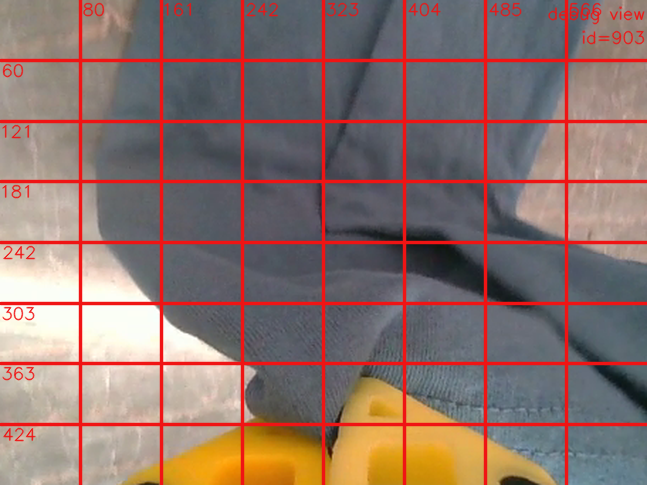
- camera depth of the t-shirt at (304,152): 23.7 cm.
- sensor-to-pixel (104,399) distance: 23.6 cm.
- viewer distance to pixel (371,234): 25.9 cm.
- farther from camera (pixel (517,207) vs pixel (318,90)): Pixel (517,207).
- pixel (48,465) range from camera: 23.5 cm.
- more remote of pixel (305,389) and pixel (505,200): Pixel (505,200).
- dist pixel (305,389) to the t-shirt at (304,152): 16.4 cm.
